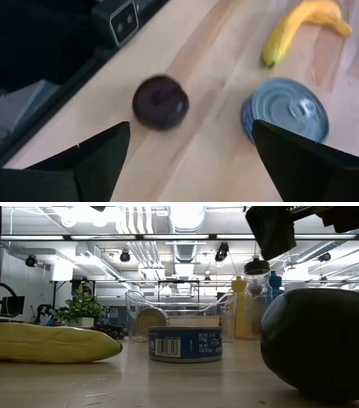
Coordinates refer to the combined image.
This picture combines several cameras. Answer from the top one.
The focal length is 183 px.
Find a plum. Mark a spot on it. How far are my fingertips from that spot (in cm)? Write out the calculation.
Where the fingertips would meet: pixel (196, 130), depth: about 10.9 cm
Plum: pixel (161, 103), depth: about 16.4 cm
Forward = object depth - fingertip depth = 16.4 - 10.9 = 5.5 cm
Right of the fingertips: about -2.6 cm
Down from the fingertips: about -1.5 cm
Distance = sqrt(forward^2 + right^2 + down^2) = sqrt(5.5^2 + (-2.6)^2 + (-1.5)^2) = 6.3 cm
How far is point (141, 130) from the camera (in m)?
0.199
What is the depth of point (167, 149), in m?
0.194
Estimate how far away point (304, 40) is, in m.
0.285
